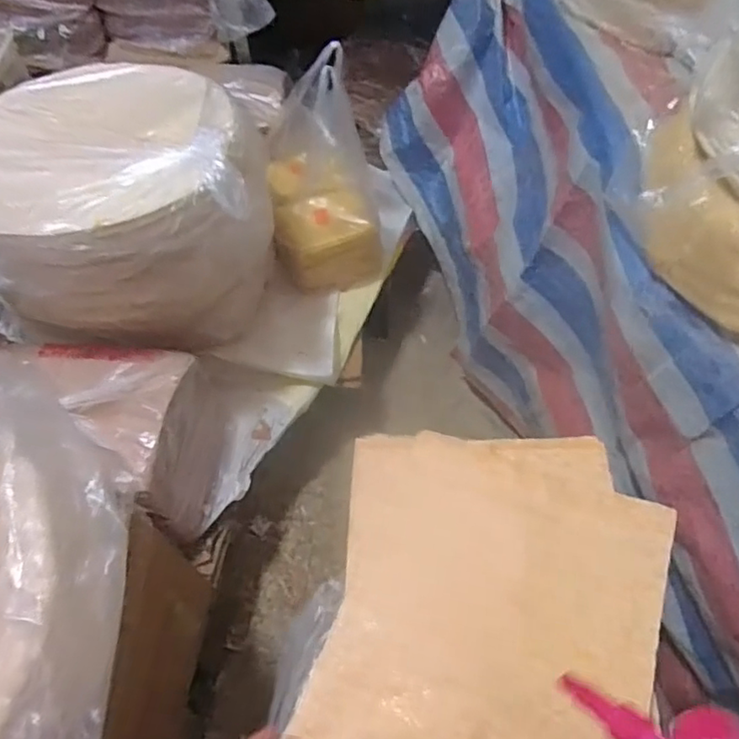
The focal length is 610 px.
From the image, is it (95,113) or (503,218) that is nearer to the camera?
(95,113)

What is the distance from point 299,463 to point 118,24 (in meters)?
1.30

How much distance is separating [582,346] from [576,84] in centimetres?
46.5

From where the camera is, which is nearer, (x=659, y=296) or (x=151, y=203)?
(x=659, y=296)

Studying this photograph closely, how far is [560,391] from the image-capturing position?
4.070 ft

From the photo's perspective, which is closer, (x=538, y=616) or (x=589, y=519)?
(x=538, y=616)

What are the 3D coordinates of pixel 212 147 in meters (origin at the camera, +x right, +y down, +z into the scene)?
(-0.270, -0.382, 1.045)

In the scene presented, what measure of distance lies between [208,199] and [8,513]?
24.06 inches

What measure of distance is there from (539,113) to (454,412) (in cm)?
74.2

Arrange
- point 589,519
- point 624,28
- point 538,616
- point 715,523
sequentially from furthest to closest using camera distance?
point 624,28 → point 715,523 → point 589,519 → point 538,616

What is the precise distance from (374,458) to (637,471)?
49.9 centimetres

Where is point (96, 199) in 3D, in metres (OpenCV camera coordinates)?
(-0.457, -0.284, 1.015)

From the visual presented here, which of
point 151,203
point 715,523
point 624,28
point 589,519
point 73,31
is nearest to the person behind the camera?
point 589,519

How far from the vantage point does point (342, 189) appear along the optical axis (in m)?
1.39

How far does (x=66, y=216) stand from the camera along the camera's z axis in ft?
3.26

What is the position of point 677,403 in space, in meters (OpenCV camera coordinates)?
(0.429, 0.048, 0.846)

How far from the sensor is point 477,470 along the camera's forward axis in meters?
0.67

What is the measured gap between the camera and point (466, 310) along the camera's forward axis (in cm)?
158.1

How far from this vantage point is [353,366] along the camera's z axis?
4.768 feet

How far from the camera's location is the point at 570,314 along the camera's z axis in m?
1.18

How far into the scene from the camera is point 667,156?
0.88 metres

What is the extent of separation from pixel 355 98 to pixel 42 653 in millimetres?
1710

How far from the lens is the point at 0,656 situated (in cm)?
55.0
